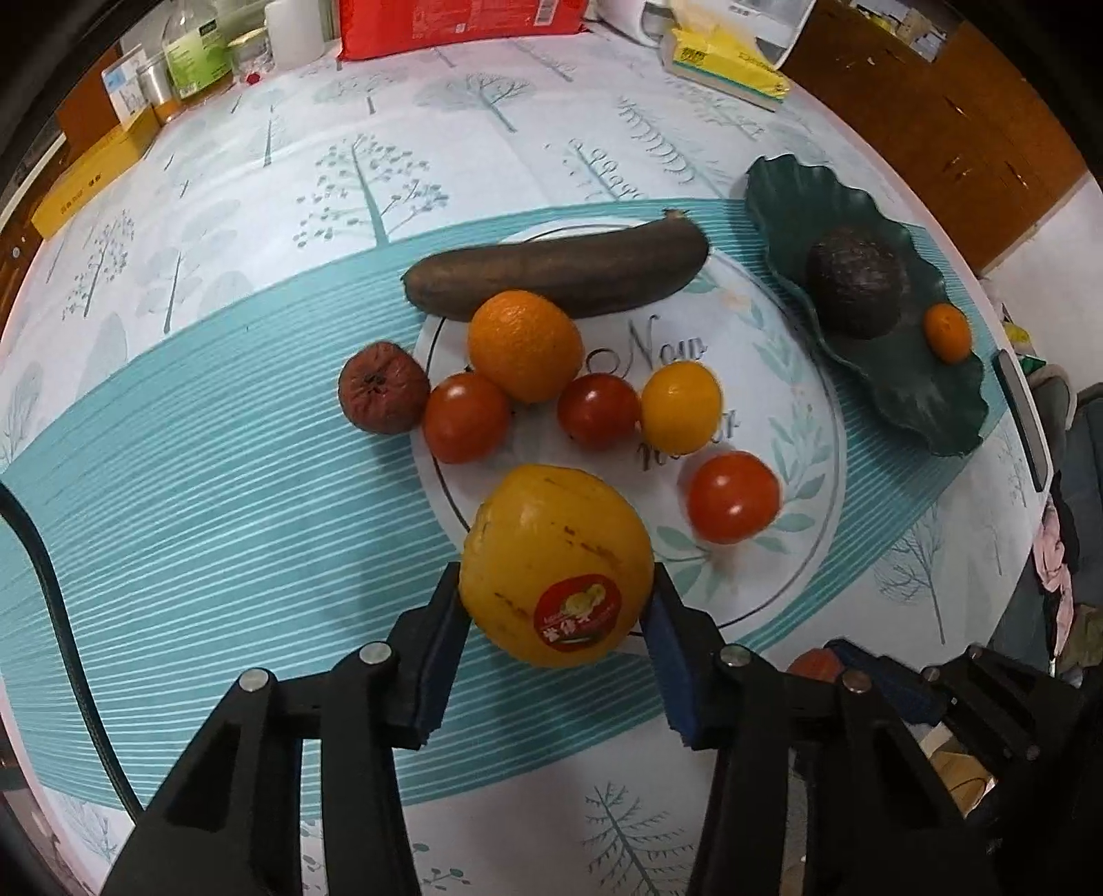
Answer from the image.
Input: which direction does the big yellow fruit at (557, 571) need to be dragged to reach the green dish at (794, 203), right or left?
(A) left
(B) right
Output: B
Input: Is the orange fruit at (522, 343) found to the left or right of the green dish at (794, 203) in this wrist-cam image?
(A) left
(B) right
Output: A
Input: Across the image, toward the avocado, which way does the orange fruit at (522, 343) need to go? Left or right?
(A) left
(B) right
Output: B
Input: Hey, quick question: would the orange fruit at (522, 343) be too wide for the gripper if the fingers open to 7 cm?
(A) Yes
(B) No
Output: B
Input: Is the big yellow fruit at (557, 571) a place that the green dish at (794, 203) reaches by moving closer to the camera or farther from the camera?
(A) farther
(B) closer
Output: B
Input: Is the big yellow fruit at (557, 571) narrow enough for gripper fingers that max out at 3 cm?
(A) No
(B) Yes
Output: A
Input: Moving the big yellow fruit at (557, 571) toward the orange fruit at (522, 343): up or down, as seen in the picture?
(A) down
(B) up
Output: B
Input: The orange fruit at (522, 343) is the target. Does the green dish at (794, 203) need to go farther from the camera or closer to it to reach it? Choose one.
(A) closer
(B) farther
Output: A
